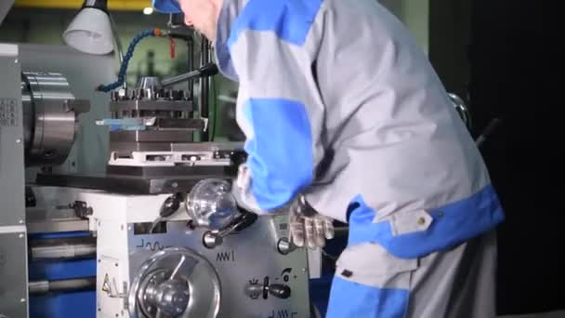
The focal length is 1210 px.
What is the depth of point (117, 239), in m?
3.241
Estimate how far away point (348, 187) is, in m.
2.789
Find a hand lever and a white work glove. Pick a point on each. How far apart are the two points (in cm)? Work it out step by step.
Hand lever: pixel (229, 229), depth ≈ 325.6 cm
White work glove: pixel (308, 225), depth ≈ 311.5 cm
Difference across the image ≈ 21.2 cm
Depth difference = 325.6 − 311.5 = 14.1 cm
Total distance = √(difference across the image² + depth difference²) = √(21.2² + 14.1²) = 25.5 cm
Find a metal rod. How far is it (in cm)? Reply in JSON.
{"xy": [204, 86], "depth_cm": 386.4}
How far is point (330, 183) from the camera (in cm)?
285.3
